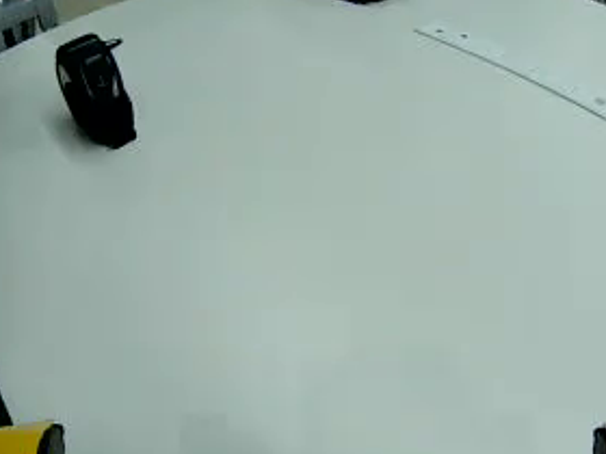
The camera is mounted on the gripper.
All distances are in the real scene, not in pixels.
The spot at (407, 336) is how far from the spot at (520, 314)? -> About 7.6 cm, straight-line.
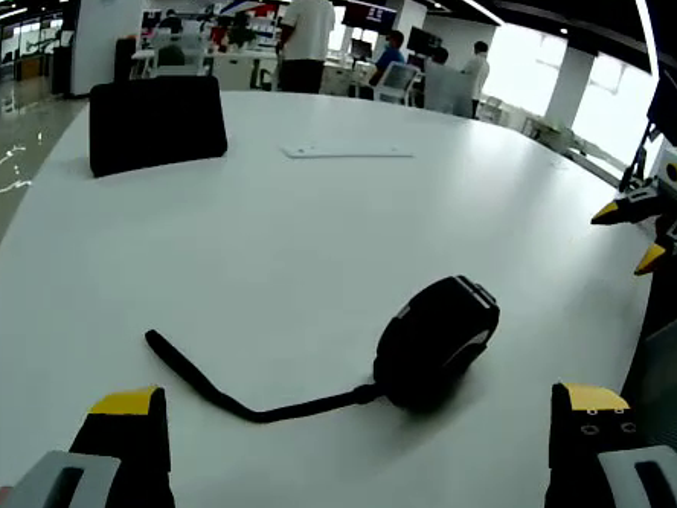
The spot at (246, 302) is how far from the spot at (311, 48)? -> About 274.5 cm, straight-line.
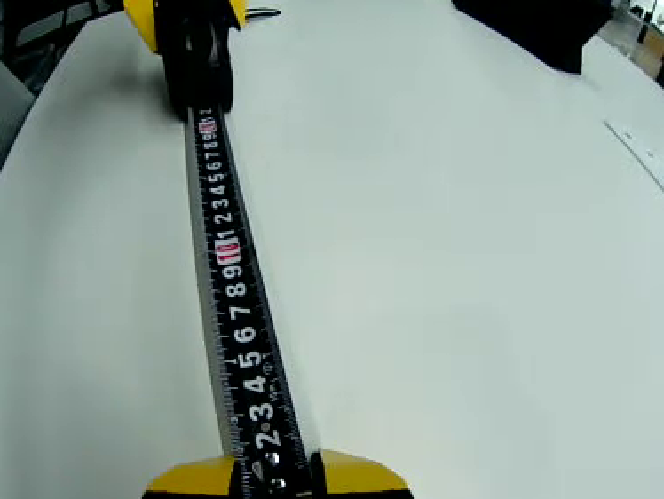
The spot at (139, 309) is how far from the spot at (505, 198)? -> About 21.6 cm, straight-line.
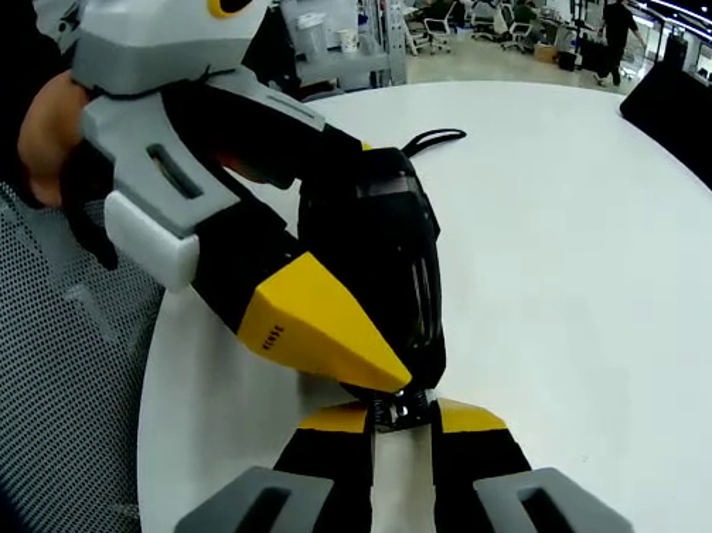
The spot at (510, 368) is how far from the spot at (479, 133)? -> About 23.9 cm, straight-line.
